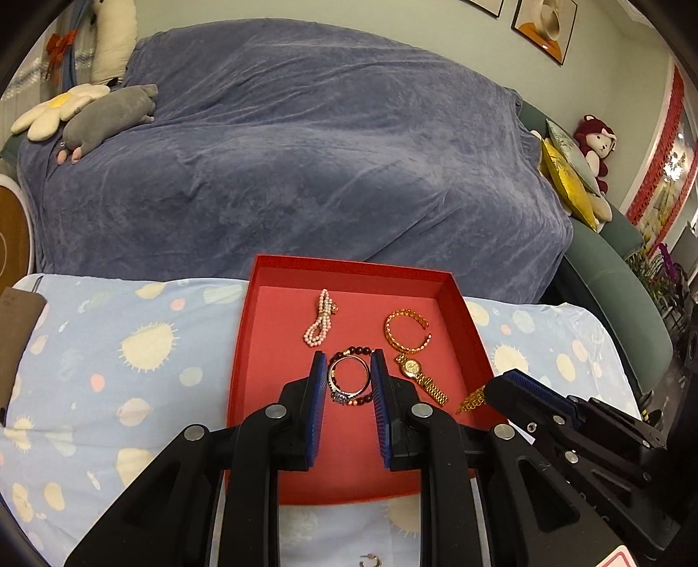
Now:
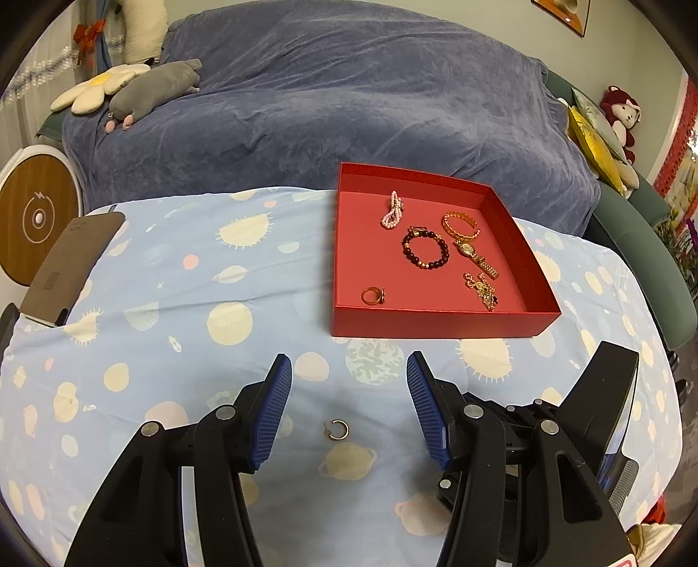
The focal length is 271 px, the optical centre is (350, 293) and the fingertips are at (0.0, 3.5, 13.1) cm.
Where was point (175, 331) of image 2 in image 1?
[91, 467]
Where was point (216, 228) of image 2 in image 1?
[119, 339]
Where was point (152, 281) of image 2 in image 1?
[66, 399]
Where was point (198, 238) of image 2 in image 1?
[104, 350]
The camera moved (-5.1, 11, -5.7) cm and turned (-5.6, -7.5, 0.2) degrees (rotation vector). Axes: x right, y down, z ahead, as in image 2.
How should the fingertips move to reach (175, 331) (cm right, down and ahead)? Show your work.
Match in image 1: (91, 467)
Lens distortion: too large to triangulate
Estimated depth ≈ 21.7 cm
Right of the camera ≈ -16.7 cm
Down from the camera ≈ 3.7 cm
Offset = (right, down, depth) - fingertips = (-16.7, 3.7, 21.7) - (0.0, 3.5, 13.1) = (-16.7, 0.2, 8.6) cm
Would closing now pinch that exact spot? no
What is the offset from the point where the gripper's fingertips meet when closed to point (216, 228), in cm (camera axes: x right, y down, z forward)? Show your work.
Match in image 1: (119, 339)
Lens distortion: too large to triangulate
Estimated depth ≈ 30.4 cm
Right of the camera ≈ -17.0 cm
Down from the camera ≈ -8.2 cm
Offset = (right, down, depth) - fingertips = (-17.0, -8.2, 30.4) - (0.0, 3.5, 13.1) = (-17.0, -11.7, 17.3) cm
Would closing now pinch that exact spot? no
